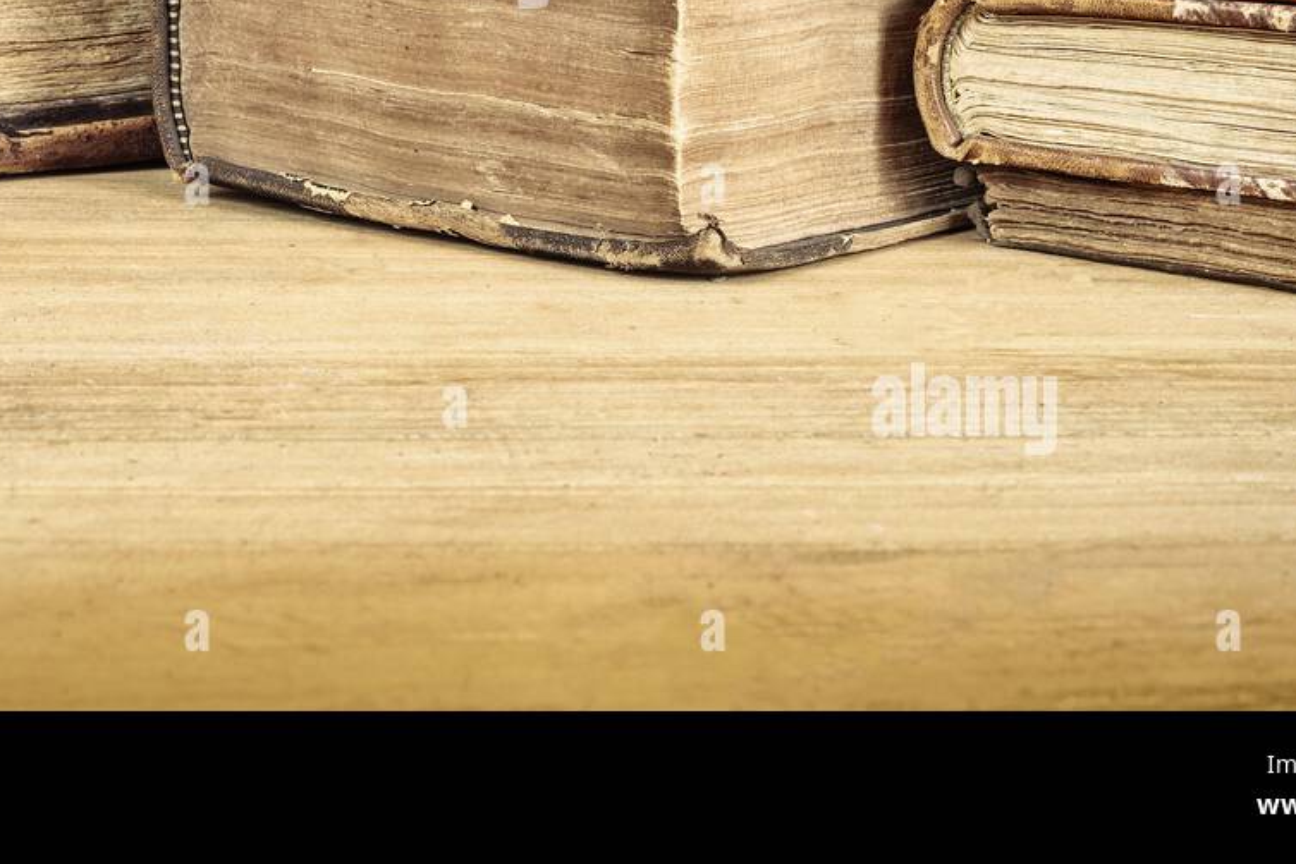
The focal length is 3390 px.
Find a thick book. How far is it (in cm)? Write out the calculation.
Pixel: (559, 47)
Opposite edges: (169, 14), (906, 81)
Size in pixels = √((906 − 169)² + (81 − 14)²) = 740 px
Actual size ≈ 16.0 cm
Distance from the camera = focal length × actual size / size in pixels = 3390 × 16.0 / 740 = 73.3 cm
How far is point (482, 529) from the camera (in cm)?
57.9
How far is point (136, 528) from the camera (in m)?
0.580
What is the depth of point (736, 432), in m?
0.621
